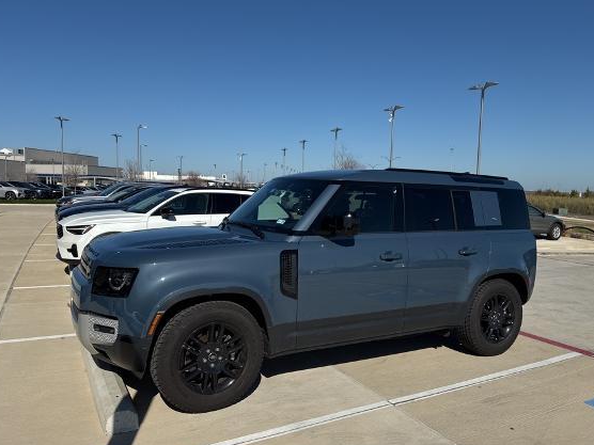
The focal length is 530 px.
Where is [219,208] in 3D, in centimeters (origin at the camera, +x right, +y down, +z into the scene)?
(-139, -25, 961)

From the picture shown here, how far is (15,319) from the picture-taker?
6.65 meters

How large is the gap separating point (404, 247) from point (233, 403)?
2.07 m

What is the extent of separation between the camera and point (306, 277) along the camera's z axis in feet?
14.4

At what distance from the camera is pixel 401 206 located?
5.07 meters

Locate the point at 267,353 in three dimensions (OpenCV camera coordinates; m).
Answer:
(-0.24, 1.09, 4.39)

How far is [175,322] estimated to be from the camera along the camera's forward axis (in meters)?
3.93

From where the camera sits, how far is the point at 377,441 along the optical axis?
3670 millimetres

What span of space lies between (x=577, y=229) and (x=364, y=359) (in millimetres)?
25303

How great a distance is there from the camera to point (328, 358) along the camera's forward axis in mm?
5424

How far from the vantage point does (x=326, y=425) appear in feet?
12.8

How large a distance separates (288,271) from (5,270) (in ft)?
25.9

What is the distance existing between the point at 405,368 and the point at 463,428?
4.22ft

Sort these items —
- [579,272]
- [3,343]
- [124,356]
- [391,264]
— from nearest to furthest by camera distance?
[124,356] → [391,264] → [3,343] → [579,272]

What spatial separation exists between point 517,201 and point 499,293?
44.3 inches

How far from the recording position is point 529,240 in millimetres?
5945

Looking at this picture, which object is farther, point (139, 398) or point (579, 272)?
point (579, 272)

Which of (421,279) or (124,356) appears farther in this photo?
(421,279)

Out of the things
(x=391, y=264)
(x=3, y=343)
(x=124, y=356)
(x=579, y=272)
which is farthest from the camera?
(x=579, y=272)

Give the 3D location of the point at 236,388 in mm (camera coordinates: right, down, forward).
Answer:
(-475, 1314, 4165)

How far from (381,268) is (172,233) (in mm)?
1921

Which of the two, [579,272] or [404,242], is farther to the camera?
[579,272]

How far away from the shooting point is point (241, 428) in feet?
12.6
